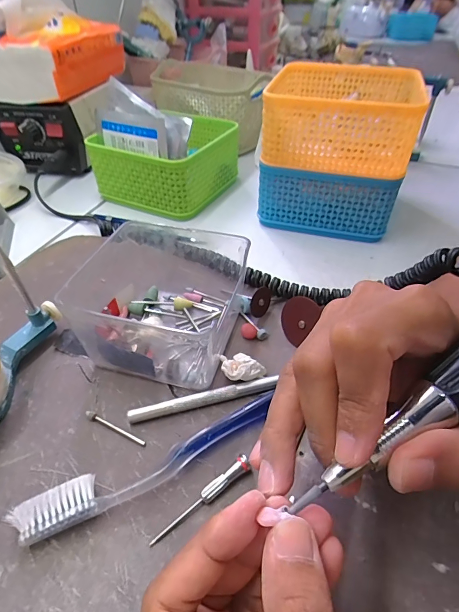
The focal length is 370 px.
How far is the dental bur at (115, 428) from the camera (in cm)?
21.7
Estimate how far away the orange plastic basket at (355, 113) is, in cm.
35.1
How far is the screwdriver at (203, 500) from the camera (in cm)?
18.5
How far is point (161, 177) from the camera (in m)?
0.398
